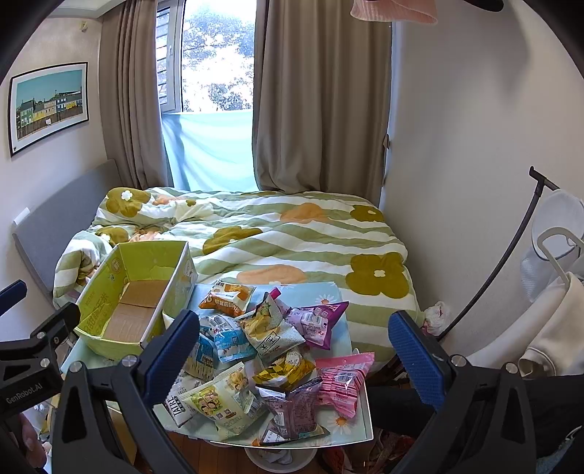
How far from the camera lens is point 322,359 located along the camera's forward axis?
399 millimetres

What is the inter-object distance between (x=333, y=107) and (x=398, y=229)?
0.891 metres

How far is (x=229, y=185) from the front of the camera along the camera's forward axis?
169.3cm

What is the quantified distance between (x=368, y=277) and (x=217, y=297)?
598mm

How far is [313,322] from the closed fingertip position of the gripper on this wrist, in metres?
0.286

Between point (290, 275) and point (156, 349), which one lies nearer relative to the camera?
point (156, 349)

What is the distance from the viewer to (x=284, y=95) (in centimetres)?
112.4

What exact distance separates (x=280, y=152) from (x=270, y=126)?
18.2 centimetres

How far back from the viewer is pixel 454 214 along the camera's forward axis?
2.506ft

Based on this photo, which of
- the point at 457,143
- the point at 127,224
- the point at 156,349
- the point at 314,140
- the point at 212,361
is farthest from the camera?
the point at 314,140

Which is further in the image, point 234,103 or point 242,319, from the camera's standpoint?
point 234,103

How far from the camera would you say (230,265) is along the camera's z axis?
89.8 cm

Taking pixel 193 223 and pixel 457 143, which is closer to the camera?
pixel 457 143

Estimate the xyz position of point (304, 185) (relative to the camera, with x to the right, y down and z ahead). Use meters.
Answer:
(0.084, -0.430, 1.487)

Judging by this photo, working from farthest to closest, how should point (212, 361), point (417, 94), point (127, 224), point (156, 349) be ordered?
point (127, 224) > point (417, 94) > point (212, 361) > point (156, 349)

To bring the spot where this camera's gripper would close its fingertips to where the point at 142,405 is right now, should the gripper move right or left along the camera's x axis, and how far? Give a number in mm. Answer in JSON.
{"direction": "left", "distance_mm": 47}

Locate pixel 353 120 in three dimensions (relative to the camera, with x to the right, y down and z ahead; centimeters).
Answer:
(41.3, -86.2, 129.6)

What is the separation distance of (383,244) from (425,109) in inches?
30.29

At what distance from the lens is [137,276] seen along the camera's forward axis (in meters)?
0.553

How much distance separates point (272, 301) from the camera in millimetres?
385

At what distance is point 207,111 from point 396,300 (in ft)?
5.655

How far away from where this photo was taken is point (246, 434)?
284 mm

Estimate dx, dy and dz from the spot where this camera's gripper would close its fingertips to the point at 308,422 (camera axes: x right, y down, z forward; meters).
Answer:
(0.024, 0.227, 0.133)

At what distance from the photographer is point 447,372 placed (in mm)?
61

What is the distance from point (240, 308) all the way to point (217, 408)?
0.805 ft

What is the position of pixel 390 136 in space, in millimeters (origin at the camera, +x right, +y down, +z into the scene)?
(671, -775, 1301)

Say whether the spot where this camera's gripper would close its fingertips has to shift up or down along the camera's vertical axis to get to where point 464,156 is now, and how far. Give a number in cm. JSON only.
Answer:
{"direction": "up", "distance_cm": 40.7}
